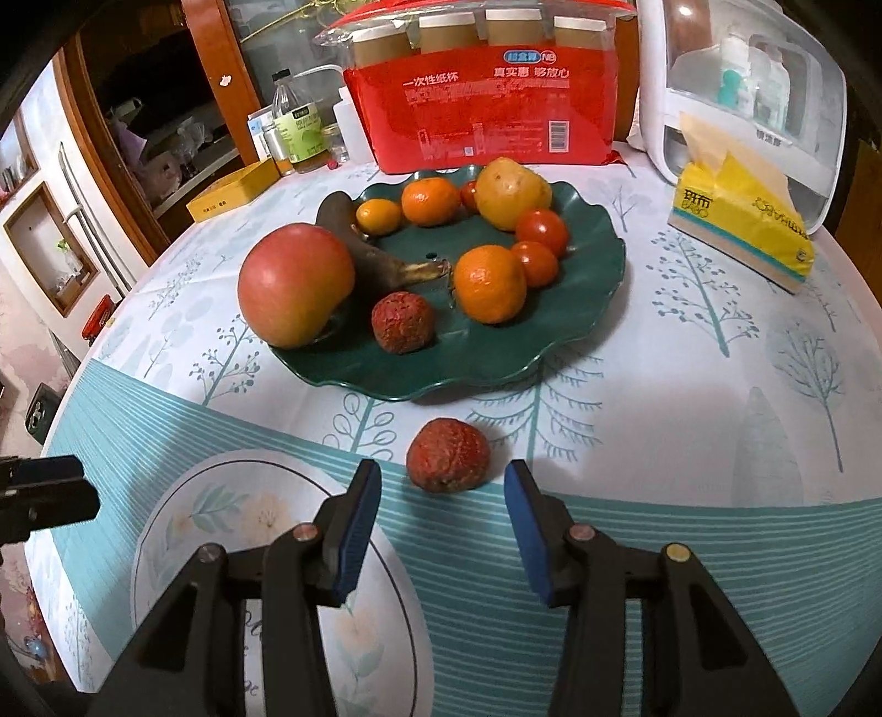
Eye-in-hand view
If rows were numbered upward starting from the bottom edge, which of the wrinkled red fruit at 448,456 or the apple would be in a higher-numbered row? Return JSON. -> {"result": "the apple"}
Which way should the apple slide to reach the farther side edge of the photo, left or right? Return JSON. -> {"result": "right"}
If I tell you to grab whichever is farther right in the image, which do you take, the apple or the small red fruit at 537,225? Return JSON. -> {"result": "the small red fruit"}
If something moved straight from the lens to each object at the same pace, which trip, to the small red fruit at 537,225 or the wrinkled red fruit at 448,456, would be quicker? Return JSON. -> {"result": "the wrinkled red fruit"}
